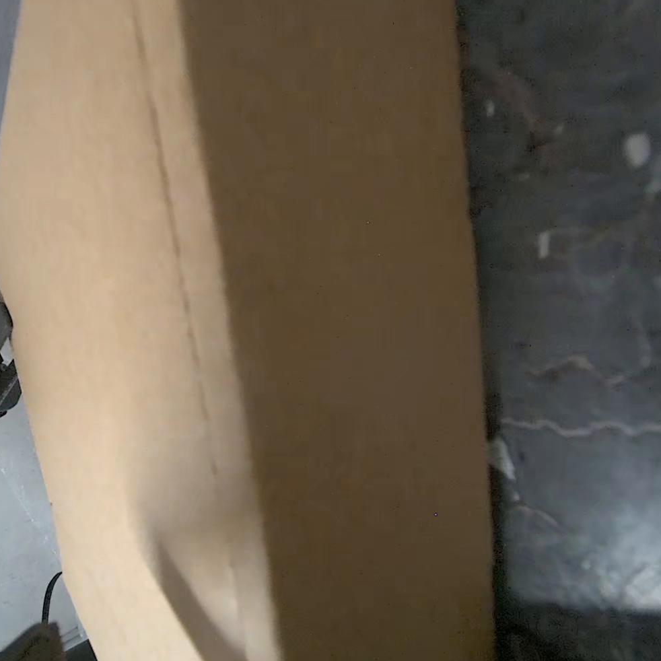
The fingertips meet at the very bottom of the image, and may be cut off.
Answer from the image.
In the end effector's frame, what displacement reaches the cardboard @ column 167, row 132? (in inches)
Answer: left by 0.6 inches / up by 3.5 inches / back by 0.0 inches
